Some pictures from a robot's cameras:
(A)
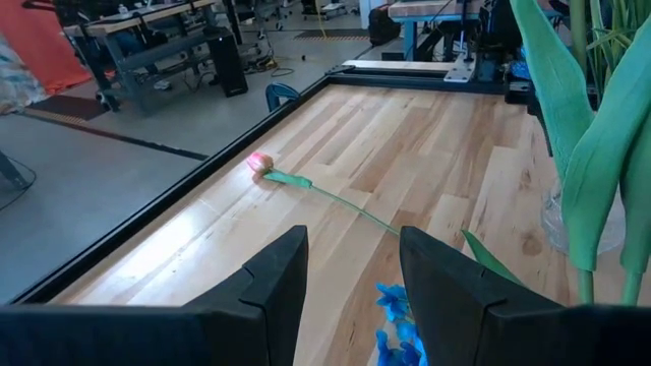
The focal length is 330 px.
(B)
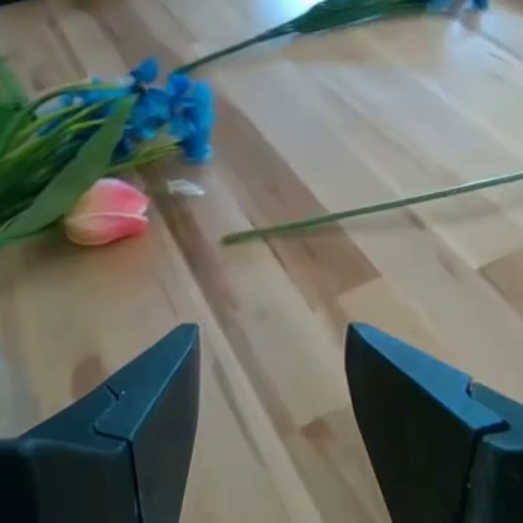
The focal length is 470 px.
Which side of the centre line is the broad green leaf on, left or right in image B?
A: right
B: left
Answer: B
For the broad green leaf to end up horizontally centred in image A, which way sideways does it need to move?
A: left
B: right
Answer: A
